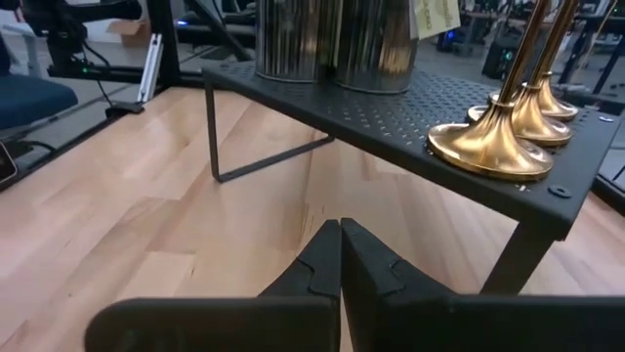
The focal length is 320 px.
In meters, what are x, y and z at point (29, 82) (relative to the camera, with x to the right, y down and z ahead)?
(-1.334, -0.457, 1.494)

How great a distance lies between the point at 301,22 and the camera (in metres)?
0.27

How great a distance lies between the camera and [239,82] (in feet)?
0.94

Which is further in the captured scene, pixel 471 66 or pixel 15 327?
pixel 471 66

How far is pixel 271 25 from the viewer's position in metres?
0.27

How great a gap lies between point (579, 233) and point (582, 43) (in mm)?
4193

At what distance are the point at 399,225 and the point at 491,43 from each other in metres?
5.27

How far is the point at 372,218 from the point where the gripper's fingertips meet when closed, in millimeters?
247

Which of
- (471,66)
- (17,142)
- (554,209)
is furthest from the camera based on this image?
(471,66)

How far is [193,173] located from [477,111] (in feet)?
1.06

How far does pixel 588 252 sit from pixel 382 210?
0.21 m

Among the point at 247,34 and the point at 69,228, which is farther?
the point at 247,34

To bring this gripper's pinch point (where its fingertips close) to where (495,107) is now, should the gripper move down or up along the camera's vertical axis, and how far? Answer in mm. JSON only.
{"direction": "up", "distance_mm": 57}

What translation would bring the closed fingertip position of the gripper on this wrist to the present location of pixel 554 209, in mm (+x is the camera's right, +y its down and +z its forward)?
(100, -4, 33)

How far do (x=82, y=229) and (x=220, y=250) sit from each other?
5.50 inches

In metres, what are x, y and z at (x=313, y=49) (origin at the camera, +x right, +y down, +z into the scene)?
(0.004, -0.116, 0.284)

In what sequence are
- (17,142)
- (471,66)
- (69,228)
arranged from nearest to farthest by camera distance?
1. (69,228)
2. (17,142)
3. (471,66)

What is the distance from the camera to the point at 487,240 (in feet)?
1.10

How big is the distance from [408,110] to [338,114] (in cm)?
6.1

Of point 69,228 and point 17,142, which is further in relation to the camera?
point 17,142

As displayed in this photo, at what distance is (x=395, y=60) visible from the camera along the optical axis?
0.885 feet

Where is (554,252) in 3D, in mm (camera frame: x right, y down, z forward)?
(253, 77, 325)

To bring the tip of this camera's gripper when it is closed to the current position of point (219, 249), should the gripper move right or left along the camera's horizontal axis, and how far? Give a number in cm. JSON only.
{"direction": "left", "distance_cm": 9.5}

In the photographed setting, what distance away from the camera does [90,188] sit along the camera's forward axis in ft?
1.19

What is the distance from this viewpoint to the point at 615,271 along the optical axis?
0.31 meters

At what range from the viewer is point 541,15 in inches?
5.88

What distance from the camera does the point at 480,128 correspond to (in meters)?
0.17
